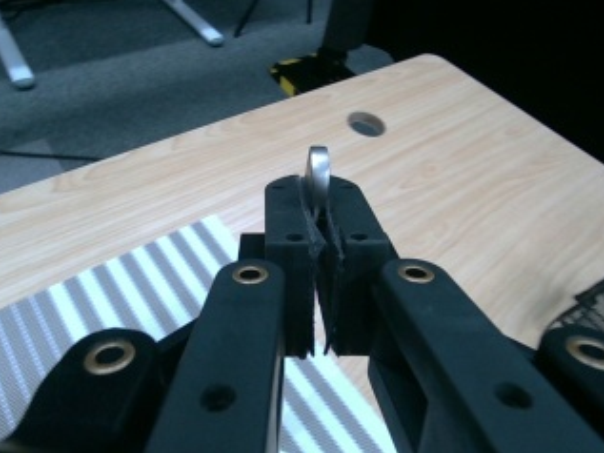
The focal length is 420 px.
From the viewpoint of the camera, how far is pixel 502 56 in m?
1.152

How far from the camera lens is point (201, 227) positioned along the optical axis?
37.3cm

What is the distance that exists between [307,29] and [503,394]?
223.8cm

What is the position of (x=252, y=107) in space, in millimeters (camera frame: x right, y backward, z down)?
(-192, -1589, -459)

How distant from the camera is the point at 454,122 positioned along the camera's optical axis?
1.849 ft

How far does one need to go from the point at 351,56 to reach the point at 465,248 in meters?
1.550

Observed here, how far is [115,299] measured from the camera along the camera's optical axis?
1.030ft

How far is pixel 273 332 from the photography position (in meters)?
0.063

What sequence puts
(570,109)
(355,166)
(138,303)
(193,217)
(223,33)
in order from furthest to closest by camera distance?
(223,33) > (570,109) > (355,166) > (193,217) > (138,303)

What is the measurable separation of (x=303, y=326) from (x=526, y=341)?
34.9cm

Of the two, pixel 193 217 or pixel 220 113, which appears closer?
pixel 193 217

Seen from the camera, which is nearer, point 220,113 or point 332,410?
point 332,410

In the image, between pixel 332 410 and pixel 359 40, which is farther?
pixel 359 40

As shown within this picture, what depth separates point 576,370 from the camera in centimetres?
5.8

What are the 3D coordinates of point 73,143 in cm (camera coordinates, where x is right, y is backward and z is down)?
(-74.6, -131.3, -27.1)

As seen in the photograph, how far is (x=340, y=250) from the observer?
0.289ft

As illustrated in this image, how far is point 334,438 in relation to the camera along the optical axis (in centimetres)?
28.4

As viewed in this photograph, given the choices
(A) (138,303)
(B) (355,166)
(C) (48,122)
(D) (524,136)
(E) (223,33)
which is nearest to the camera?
(A) (138,303)

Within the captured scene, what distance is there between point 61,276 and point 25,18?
1953 mm

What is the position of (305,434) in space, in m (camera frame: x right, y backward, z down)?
(0.002, -0.281, 0.142)

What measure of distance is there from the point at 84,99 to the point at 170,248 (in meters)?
1.374

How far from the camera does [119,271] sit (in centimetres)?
33.0

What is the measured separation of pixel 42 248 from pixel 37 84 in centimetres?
146.7
